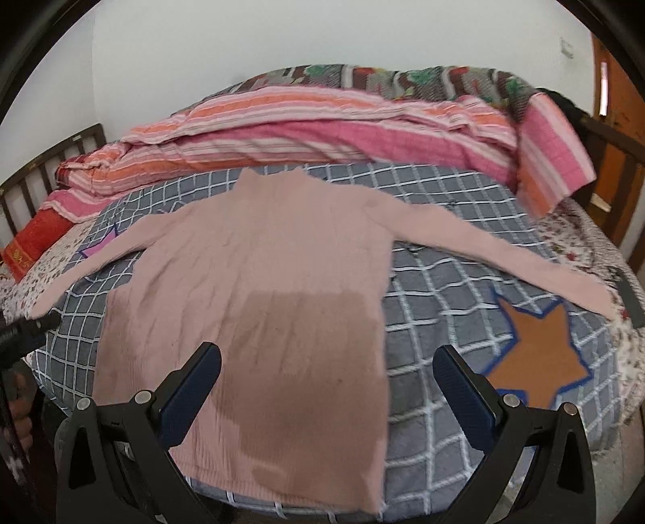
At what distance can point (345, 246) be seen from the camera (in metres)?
0.293

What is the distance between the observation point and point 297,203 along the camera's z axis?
0.393 meters

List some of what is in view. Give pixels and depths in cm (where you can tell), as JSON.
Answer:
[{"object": "grey checked bed cover", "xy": [444, 282], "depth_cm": 23.9}, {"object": "wooden headboard", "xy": [44, 169]}, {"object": "pale pink long-sleeved sweater", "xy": [258, 258], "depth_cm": 28.1}, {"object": "red pillow", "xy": [34, 242]}]

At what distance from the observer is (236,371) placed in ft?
0.594

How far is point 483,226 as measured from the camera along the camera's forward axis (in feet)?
1.162

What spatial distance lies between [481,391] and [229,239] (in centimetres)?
32.8

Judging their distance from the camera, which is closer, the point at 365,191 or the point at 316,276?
the point at 316,276

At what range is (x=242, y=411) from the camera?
0.537 ft

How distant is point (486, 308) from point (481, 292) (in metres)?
0.020

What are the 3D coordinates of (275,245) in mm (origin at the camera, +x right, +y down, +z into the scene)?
(-64, -36, 302)

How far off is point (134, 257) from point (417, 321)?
421 millimetres

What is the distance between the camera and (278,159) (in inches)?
19.78

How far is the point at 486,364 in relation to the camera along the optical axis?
0.573 ft

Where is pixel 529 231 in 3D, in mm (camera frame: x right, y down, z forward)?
(360, -78, 331)

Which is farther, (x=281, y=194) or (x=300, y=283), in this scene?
(x=281, y=194)

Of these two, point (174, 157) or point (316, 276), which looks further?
point (174, 157)

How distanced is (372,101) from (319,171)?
0.757 ft

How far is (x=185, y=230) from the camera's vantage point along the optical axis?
35.1 cm
